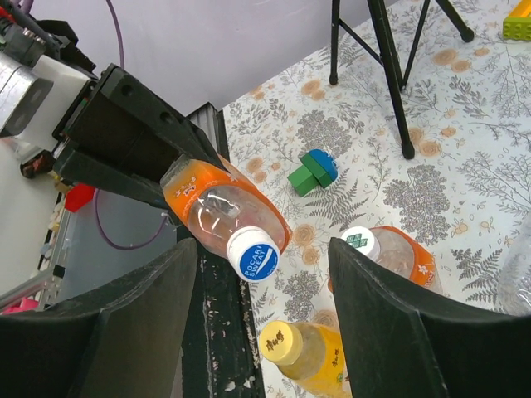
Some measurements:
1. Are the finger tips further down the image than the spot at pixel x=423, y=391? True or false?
false
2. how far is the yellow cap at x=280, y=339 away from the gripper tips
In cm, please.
12.2 centimeters
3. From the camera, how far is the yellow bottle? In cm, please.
24.4 centimeters
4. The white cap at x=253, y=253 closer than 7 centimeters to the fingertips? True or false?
true
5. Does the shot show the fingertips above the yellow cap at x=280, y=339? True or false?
true
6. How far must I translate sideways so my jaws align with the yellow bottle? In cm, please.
3.1 centimeters to the right
